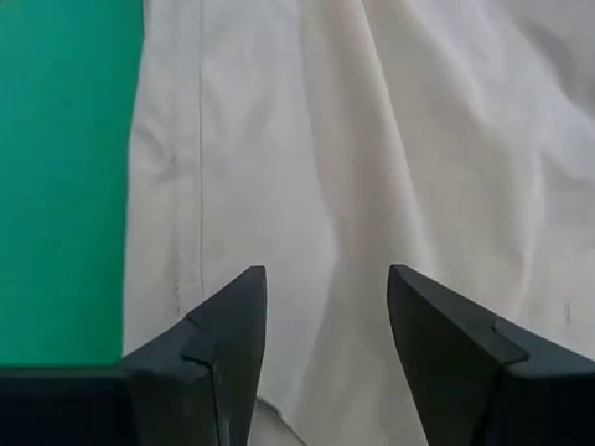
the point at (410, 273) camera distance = 9.8 centimeters
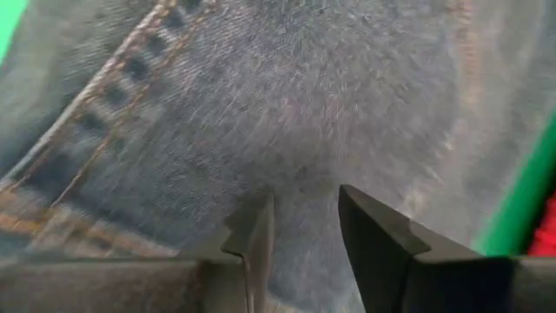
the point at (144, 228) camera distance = 9.2 centimeters
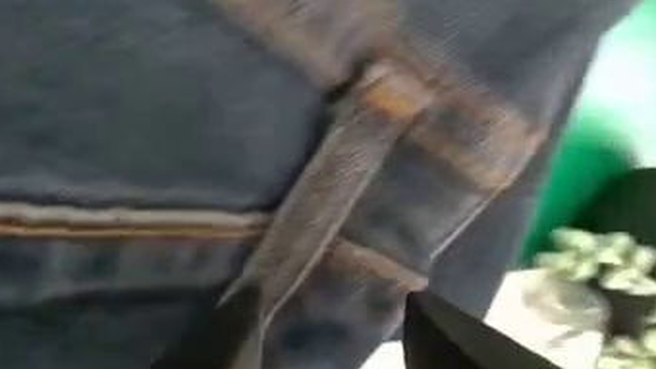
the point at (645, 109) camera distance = 30.6 centimeters
